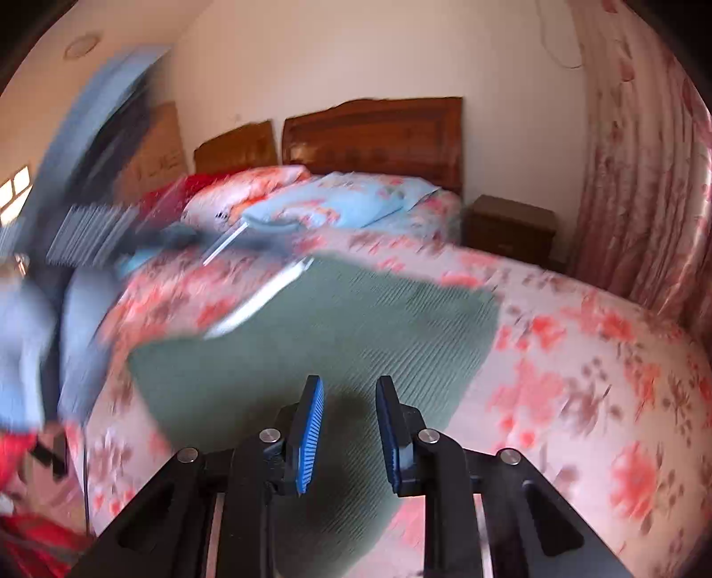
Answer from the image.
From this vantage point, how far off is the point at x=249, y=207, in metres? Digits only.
1.077
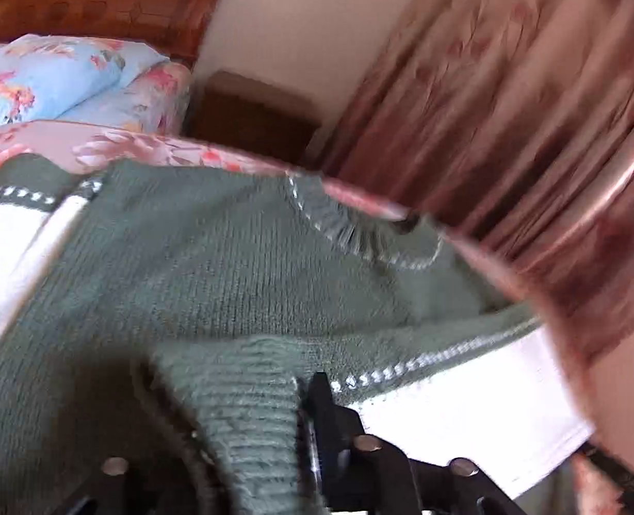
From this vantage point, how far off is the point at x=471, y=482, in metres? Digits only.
0.059
